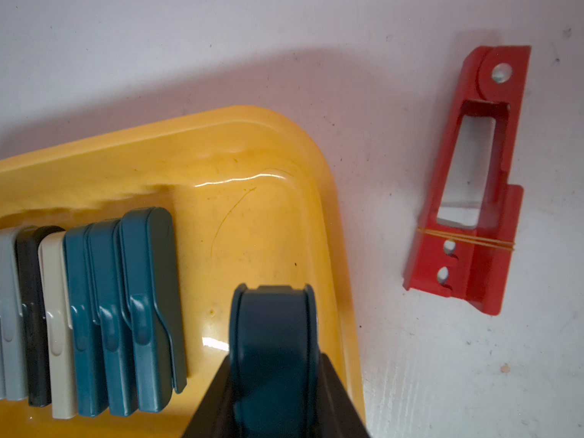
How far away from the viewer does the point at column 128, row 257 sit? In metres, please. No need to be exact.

0.19

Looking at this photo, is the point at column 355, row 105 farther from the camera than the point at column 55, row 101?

no

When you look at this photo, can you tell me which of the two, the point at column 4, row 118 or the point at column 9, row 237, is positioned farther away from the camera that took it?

point at column 4, row 118

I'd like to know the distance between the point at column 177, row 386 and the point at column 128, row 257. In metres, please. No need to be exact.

0.10

